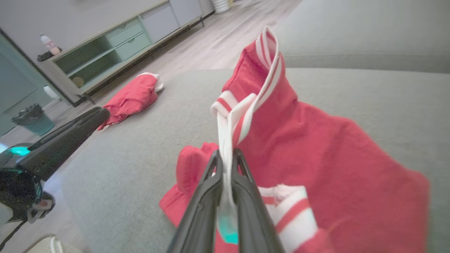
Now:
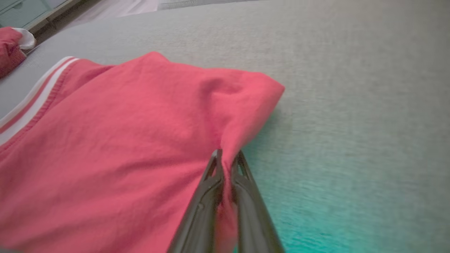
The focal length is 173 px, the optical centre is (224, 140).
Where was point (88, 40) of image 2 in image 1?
[214, 94]
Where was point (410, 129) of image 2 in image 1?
out of view
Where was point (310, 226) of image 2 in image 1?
out of view
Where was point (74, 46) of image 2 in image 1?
[202, 97]
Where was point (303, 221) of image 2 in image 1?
out of view
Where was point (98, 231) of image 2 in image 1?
out of view
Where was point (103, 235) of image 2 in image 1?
out of view
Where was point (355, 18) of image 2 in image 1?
out of view
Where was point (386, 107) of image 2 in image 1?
out of view
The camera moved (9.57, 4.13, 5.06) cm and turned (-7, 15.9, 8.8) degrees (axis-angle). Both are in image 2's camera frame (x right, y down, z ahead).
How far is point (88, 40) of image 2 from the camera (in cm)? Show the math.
In image 1: (214, 94)
Lens distortion: too large to triangulate
Depth by eye ~ 29.1 cm
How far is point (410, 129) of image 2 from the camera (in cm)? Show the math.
In image 1: out of view, so can't triangulate
Depth by eye ~ 10.6 cm
